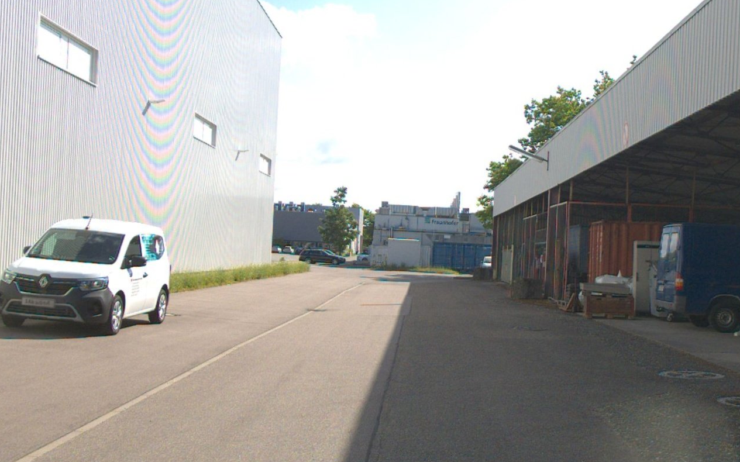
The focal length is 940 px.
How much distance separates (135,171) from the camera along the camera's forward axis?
32.0 meters

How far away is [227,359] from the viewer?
13370 millimetres

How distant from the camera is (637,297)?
25.2 meters

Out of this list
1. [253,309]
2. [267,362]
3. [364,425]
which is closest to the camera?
[364,425]

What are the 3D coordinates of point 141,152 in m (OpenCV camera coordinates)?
(-7.78, -2.55, 32.65)

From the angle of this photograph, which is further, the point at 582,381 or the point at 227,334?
the point at 227,334

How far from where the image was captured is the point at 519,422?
862cm

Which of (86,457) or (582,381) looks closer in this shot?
(86,457)

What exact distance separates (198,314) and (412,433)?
1372cm

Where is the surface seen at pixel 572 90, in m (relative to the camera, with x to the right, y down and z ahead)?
(15.08, -9.97, 70.10)

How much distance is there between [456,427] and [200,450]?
2.31 metres

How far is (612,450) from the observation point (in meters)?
7.51

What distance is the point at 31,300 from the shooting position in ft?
48.4

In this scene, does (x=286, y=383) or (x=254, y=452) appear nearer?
(x=254, y=452)

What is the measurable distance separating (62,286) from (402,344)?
5488 mm

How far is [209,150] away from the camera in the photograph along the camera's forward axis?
42711mm

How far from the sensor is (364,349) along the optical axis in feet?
48.9

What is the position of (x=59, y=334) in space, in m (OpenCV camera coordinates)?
(-4.89, 1.56, 15.08)

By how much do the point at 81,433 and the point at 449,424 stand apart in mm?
3192

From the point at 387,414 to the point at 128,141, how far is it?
24.1m

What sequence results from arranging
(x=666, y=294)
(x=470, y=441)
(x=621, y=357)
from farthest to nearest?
(x=666, y=294), (x=621, y=357), (x=470, y=441)

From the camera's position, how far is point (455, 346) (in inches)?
615

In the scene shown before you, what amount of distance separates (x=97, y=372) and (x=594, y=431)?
243 inches
